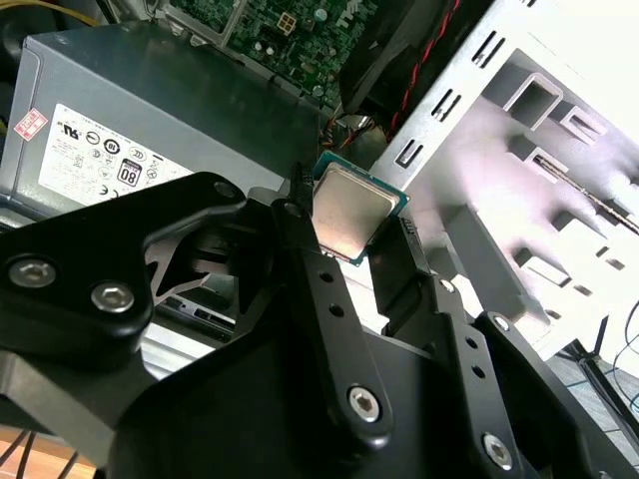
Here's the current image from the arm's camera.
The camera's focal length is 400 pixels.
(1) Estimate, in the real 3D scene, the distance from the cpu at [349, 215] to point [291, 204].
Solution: 40 mm
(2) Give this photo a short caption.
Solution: Gripper holding a computer processor
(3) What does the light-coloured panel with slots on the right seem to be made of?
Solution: Sheet metal
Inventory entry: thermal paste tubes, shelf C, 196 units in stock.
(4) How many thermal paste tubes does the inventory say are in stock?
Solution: The inventory lists 196 units of thermal paste tubes in stock.
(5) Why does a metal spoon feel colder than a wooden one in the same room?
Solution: Metal conducts heat away from your hand faster than wood does, so it feels colder even at the same temperature.
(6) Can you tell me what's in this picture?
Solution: My black gripper is holding a small square computer chip over an open computer case, with a grey power supply and a green circuit board nearby.
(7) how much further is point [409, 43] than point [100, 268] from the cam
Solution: 78 mm
